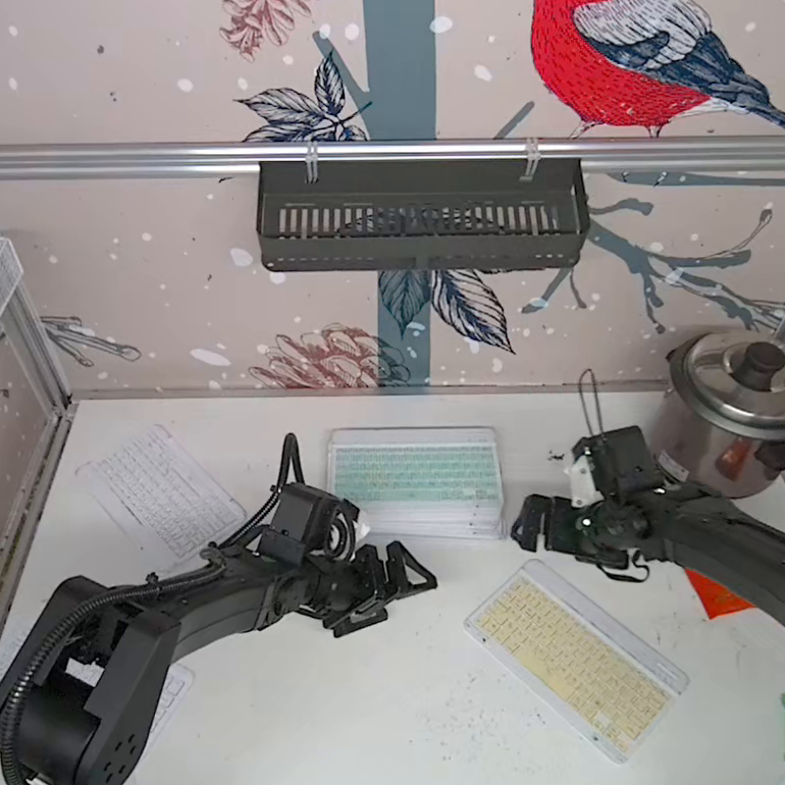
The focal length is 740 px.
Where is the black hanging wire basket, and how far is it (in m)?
(379, 224), 1.067 m
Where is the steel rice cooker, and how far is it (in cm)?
(743, 389), 96.6 cm
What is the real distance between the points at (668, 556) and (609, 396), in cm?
58.8
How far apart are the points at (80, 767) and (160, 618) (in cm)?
10.5
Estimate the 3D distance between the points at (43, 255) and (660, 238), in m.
0.90
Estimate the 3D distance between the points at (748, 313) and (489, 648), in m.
0.68
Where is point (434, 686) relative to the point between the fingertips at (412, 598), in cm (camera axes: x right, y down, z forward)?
2.8, 10.9, 0.6
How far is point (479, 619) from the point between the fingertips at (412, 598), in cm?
11.7
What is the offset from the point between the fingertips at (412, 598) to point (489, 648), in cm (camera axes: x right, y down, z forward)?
10.1, 7.1, 3.8
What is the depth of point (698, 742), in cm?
88.1
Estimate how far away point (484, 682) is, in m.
0.92
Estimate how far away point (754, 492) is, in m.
1.07
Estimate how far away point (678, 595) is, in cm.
99.4
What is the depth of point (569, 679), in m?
0.91
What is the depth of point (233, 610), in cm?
64.1
